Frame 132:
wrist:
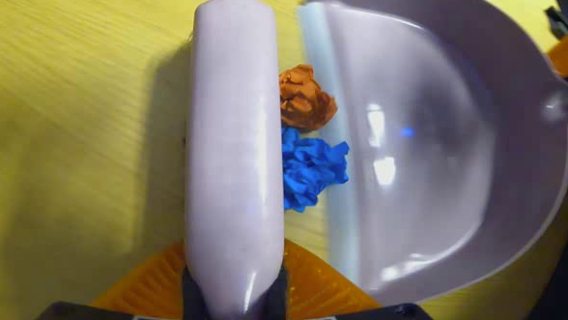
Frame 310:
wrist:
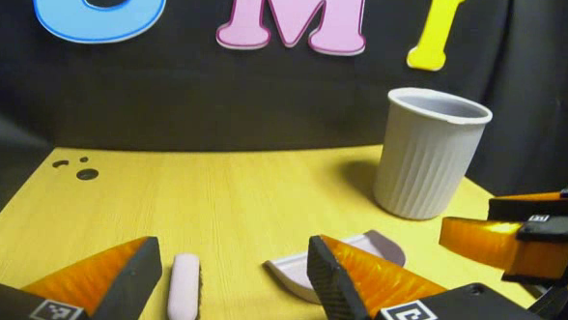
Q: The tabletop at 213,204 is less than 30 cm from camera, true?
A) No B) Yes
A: A)
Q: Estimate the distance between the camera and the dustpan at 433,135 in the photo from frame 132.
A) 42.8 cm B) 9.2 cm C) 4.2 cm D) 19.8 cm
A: D)
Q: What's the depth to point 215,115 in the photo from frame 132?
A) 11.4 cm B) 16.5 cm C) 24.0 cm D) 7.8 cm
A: A)
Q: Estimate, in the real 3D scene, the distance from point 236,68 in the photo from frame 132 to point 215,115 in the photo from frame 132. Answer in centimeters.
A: 2.4 cm
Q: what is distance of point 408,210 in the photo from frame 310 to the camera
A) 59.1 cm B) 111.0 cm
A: A)
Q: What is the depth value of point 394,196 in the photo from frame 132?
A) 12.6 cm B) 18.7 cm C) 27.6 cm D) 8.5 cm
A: B)
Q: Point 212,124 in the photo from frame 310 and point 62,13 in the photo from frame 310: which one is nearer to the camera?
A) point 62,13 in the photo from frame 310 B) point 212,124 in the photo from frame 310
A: A)
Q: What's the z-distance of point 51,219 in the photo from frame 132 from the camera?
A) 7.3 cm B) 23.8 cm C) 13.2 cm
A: C)
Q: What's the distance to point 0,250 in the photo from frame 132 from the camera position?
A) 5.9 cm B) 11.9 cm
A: B)
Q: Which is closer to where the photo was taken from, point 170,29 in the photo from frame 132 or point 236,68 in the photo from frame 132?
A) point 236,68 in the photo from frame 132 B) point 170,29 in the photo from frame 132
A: A)
